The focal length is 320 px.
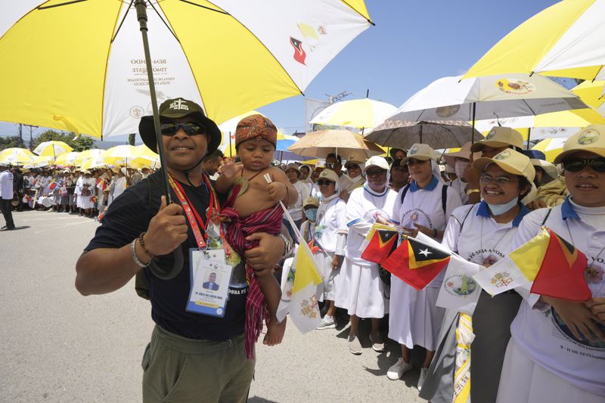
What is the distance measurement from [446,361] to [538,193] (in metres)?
1.71

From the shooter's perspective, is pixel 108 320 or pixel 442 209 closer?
pixel 442 209

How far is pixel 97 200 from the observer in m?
15.4

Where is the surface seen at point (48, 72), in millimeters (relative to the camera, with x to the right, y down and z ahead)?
(-1393, -706, 1751)

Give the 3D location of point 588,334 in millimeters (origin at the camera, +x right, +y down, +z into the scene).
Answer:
(1473, 685, 1642)

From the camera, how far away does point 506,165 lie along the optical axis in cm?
231

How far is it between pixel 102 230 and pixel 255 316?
84cm

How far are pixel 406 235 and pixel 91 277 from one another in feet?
7.87

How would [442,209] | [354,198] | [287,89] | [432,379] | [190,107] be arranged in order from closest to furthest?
1. [190,107]
2. [287,89]
3. [432,379]
4. [442,209]
5. [354,198]

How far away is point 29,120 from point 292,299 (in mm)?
1753

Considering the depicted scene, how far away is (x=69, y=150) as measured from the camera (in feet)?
72.8

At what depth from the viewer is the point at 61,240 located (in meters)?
9.81

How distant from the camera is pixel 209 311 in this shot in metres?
1.52

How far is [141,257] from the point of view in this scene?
1.26 meters

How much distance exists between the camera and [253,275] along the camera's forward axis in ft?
5.57

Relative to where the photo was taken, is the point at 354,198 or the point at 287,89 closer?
the point at 287,89

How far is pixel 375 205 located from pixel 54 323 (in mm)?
4743

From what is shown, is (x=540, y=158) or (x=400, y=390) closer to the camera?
(x=400, y=390)

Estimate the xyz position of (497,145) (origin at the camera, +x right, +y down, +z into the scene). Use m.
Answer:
(1.87, -0.54, 3.06)

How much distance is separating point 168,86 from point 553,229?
2.62 meters

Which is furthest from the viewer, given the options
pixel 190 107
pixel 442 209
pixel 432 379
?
pixel 442 209

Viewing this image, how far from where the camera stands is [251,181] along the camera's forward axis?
73.7 inches

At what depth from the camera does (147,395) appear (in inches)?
63.3
